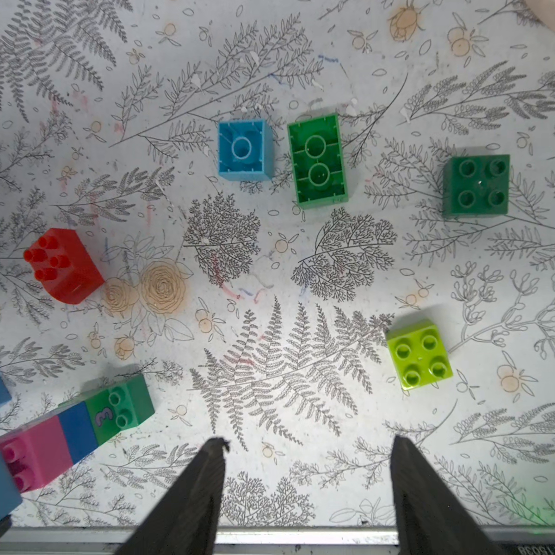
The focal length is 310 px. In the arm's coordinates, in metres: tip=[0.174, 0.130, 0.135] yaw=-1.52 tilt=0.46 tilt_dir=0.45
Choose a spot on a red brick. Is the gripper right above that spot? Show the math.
Red brick: at (64, 266)
Spot straight below the gripper: (342, 348)
Error right in the picture ~ -0.204 m
Error up in the picture ~ 0.051 m
Picture right, in the arm's axes = (cos(yaw), sin(yaw)) = (cos(-1.52), sin(-1.52)) = (0.051, -0.999)
Picture up, in the arm's axes = (-sin(yaw), cos(yaw)) = (0.999, 0.051)
Move = error right * picture right + error up * picture up = -0.204 * (0.051, -0.999) + 0.051 * (0.999, 0.051) = (0.041, 0.206) m
Target = tip + move = (0.174, 0.130) + (0.041, 0.206) = (0.215, 0.336) m
Distance to move = sqrt(0.041**2 + 0.206**2) = 0.210 m
Lined up (within 0.02 m)? 0.210 >= 0.02, so no
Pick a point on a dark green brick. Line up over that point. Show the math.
Dark green brick: at (475, 186)
Spot straight below the gripper: (342, 348)
Error right in the picture ~ 0.077 m
Error up in the picture ~ 0.097 m
Picture right, in the arm's axes = (cos(yaw), sin(yaw)) = (cos(-1.52), sin(-1.52)) = (0.051, -0.999)
Picture up, in the arm's axes = (-sin(yaw), cos(yaw)) = (0.999, 0.051)
Move = error right * picture right + error up * picture up = 0.077 * (0.051, -0.999) + 0.097 * (0.999, 0.051) = (0.101, -0.072) m
Target = tip + move = (0.174, 0.130) + (0.101, -0.072) = (0.275, 0.058) m
Distance to move = sqrt(0.101**2 + (-0.072)**2) = 0.124 m
Lined up before the move (within 0.02 m)? 0.124 >= 0.02, so no
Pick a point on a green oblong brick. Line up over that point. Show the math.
Green oblong brick: at (317, 161)
Spot straight below the gripper: (342, 348)
Error right in the picture ~ -0.015 m
Error up in the picture ~ 0.115 m
Picture right, in the arm's axes = (cos(yaw), sin(yaw)) = (cos(-1.52), sin(-1.52)) = (0.051, -0.999)
Picture up, in the arm's axes = (-sin(yaw), cos(yaw)) = (0.999, 0.051)
Move = error right * picture right + error up * picture up = -0.015 * (0.051, -0.999) + 0.115 * (0.999, 0.051) = (0.114, 0.021) m
Target = tip + move = (0.174, 0.130) + (0.114, 0.021) = (0.288, 0.151) m
Distance to move = sqrt(0.114**2 + 0.021**2) = 0.116 m
Lined up before the move (within 0.02 m)? 0.116 >= 0.02, so no
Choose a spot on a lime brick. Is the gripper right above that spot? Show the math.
Lime brick: at (419, 353)
Spot straight below the gripper: (342, 348)
Error right in the picture ~ 0.048 m
Error up in the picture ~ 0.005 m
Picture right, in the arm's axes = (cos(yaw), sin(yaw)) = (cos(-1.52), sin(-1.52)) = (0.051, -0.999)
Picture up, in the arm's axes = (-sin(yaw), cos(yaw)) = (0.999, 0.051)
Move = error right * picture right + error up * picture up = 0.048 * (0.051, -0.999) + 0.005 * (0.999, 0.051) = (0.007, -0.048) m
Target = tip + move = (0.174, 0.130) + (0.007, -0.048) = (0.181, 0.082) m
Distance to move = sqrt(0.007**2 + (-0.048)**2) = 0.049 m
Lined up (within 0.02 m)? 0.049 >= 0.02, so no
